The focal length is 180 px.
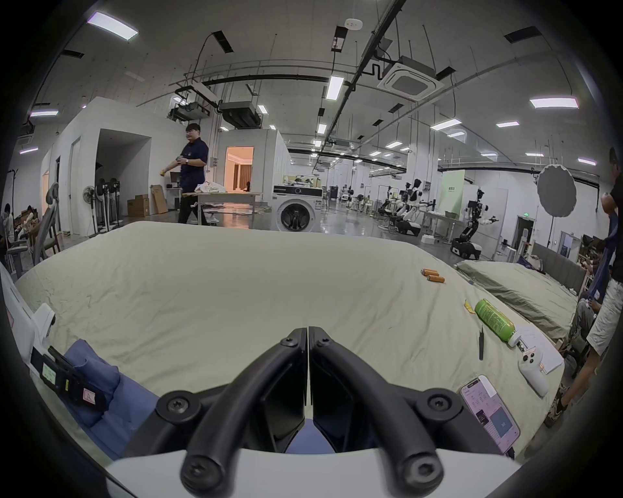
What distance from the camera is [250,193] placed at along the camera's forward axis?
206.6 centimetres

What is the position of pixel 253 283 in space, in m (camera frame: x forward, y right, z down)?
(0.481, -0.158, 0.092)

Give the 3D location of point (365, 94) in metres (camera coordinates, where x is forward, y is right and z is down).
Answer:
(5.327, 2.122, -6.092)

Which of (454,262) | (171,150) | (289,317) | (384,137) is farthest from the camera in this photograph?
(384,137)

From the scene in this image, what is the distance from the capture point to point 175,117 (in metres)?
4.087

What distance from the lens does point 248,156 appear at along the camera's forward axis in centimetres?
659.2

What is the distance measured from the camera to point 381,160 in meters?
7.378

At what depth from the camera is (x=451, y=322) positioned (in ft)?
1.157

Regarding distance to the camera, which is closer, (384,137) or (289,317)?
(289,317)

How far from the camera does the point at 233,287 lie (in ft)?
1.457

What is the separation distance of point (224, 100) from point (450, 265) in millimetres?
8440

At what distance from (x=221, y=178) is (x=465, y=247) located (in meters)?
8.155

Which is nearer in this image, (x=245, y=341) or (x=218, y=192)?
(x=245, y=341)

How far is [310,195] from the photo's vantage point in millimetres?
2112

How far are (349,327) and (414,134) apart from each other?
8.163 m

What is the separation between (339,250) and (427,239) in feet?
13.326

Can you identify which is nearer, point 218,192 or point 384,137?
point 218,192

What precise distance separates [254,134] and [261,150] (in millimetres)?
761

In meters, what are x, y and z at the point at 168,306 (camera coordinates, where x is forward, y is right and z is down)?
(0.322, -0.324, 0.129)

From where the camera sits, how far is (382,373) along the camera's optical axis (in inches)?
9.47

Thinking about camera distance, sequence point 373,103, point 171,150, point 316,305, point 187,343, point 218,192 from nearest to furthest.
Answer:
point 187,343, point 316,305, point 218,192, point 171,150, point 373,103

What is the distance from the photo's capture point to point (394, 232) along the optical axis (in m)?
4.708

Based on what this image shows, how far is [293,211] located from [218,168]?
6060 mm
